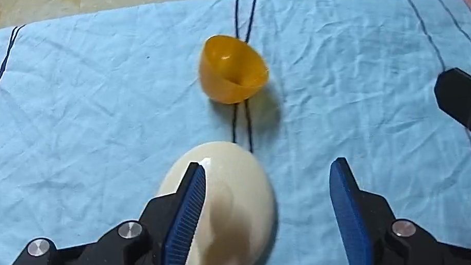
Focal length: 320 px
Query: To pick up the small orange cup, how wide is it across, in millimetres? Roughly is fine.
Result: Maybe 43 mm.
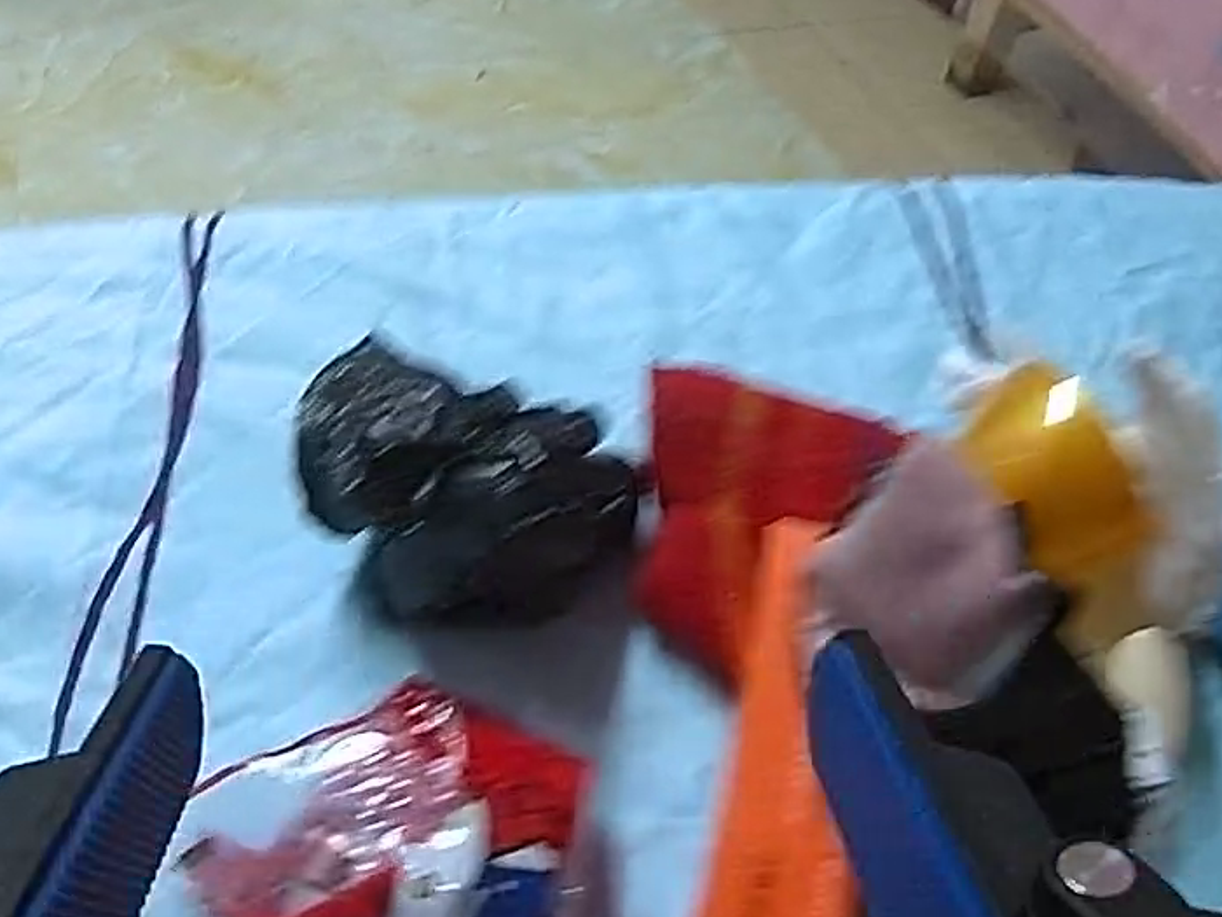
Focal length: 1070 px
Query: To pick up the black plastic bag at (494, 505), how wide is it across, in millimetres? Roughly is fine.
Result: Maybe 61 mm.
